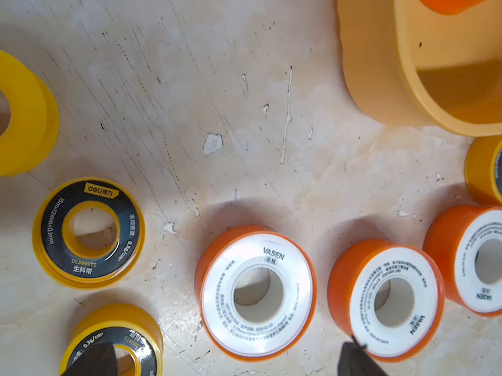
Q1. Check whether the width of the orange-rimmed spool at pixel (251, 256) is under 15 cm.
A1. Yes

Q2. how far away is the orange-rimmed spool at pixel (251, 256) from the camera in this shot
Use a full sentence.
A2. In camera coordinates, the orange-rimmed spool at pixel (251, 256) has a depth of 17.7 cm.

